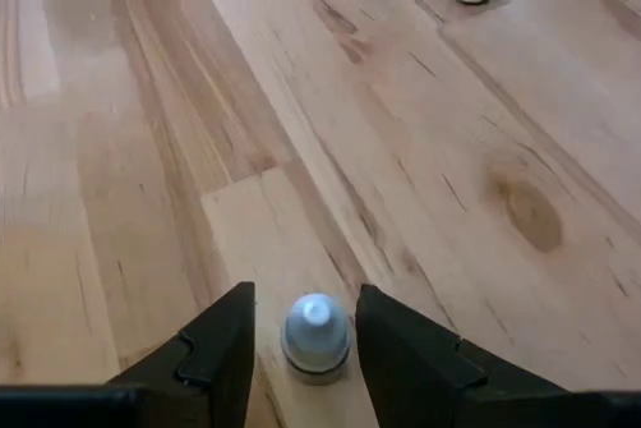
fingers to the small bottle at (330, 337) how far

1.1cm

